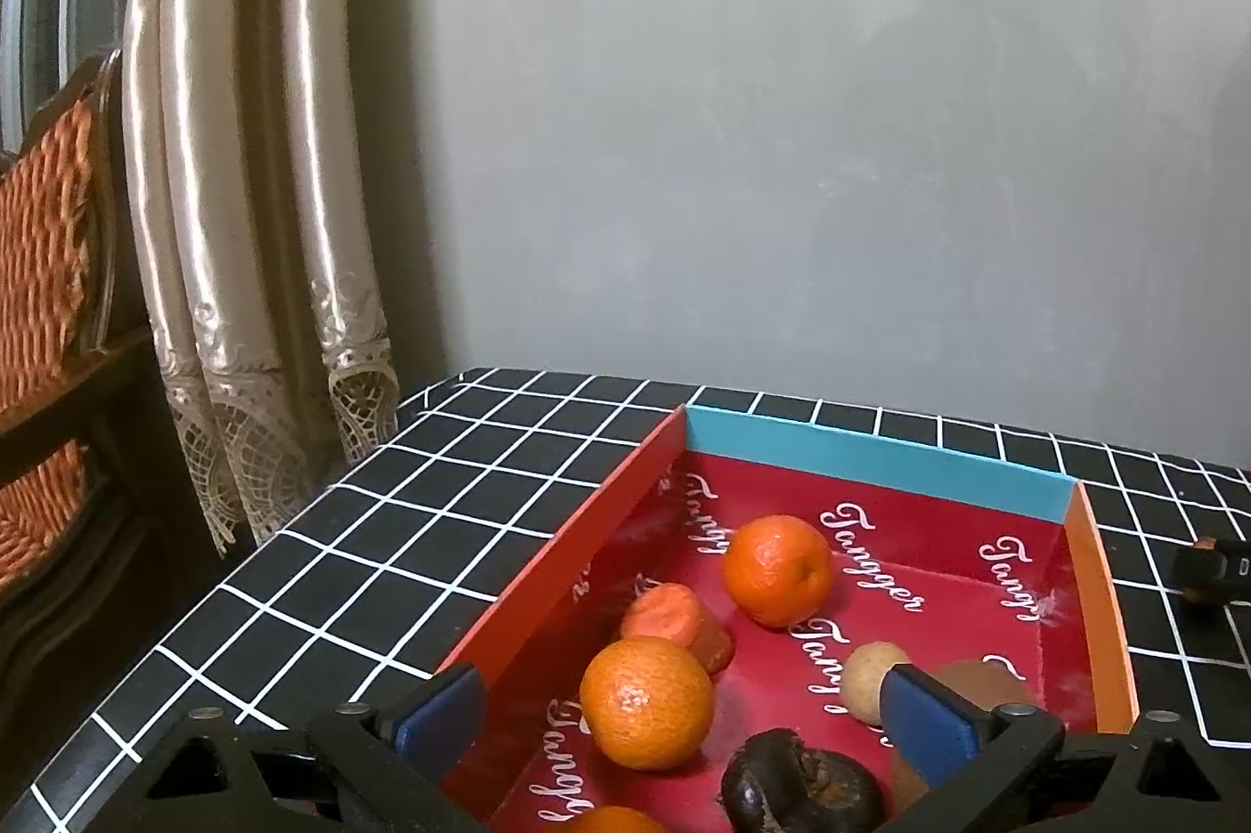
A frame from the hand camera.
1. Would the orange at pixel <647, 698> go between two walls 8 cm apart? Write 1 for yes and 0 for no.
1
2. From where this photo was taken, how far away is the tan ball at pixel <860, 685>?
19.9 cm
